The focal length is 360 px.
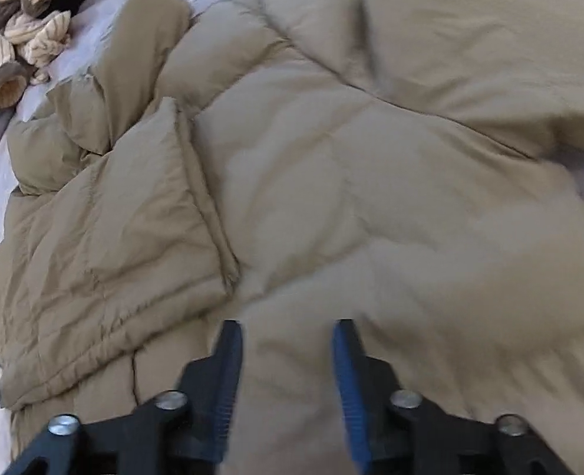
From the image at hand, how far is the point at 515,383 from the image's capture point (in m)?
0.107

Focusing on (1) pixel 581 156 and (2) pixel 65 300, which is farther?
(2) pixel 65 300

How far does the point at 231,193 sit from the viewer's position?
19.0cm

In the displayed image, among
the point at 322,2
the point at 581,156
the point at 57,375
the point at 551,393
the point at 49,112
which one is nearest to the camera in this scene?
the point at 551,393

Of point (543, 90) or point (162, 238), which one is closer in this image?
point (543, 90)

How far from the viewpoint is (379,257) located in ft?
0.454

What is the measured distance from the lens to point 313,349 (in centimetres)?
14.5

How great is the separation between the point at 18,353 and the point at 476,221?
35.5cm

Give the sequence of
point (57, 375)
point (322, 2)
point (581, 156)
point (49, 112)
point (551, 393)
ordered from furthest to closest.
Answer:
point (49, 112) > point (57, 375) > point (322, 2) > point (581, 156) > point (551, 393)

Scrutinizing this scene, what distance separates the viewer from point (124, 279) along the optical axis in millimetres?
201

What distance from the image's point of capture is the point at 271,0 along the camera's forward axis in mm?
208

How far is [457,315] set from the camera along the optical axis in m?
0.120

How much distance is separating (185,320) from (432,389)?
0.130 metres

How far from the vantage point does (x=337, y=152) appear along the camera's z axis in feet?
0.522

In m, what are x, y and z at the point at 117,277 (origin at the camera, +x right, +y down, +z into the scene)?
(-0.106, 0.024, 0.203)

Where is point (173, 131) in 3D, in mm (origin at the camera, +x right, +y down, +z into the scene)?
(-70, -63, 202)

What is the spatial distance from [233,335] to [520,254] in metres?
0.103

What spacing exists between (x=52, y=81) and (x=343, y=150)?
0.569m

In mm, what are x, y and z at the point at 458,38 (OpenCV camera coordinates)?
(76, -90, 135)

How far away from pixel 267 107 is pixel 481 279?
0.445ft

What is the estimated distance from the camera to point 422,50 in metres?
0.141

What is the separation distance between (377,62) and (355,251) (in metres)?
0.087

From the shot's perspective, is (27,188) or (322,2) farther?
(27,188)
